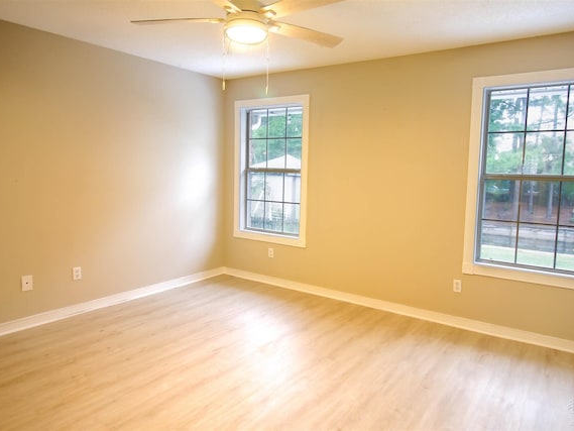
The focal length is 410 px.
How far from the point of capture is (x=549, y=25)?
2.85 metres

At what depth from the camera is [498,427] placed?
2.20 m

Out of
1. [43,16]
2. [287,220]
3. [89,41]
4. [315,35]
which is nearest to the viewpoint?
[315,35]

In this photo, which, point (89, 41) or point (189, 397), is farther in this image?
point (89, 41)

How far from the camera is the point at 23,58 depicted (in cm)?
331

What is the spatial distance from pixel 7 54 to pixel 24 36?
20cm

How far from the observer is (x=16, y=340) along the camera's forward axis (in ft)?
10.6

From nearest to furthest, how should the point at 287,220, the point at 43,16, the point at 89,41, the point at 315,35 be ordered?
1. the point at 315,35
2. the point at 43,16
3. the point at 89,41
4. the point at 287,220

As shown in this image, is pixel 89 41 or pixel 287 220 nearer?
pixel 89 41

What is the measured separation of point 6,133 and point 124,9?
1379mm

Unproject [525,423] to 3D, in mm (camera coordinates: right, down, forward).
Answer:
(1320, 1152, 2228)

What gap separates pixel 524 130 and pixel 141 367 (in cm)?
342

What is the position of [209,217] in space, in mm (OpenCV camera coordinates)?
(-949, 25, 5058)

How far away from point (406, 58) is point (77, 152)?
3.08 metres

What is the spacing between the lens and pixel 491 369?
9.26 feet

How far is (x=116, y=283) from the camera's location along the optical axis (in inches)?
161

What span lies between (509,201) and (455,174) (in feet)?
1.62

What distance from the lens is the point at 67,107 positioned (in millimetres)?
3603

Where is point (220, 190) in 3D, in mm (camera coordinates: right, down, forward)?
(-834, -317, 5183)

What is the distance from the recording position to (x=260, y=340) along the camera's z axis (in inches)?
129

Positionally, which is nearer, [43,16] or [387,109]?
[43,16]

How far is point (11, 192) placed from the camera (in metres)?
3.31

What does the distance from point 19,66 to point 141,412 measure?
9.14ft
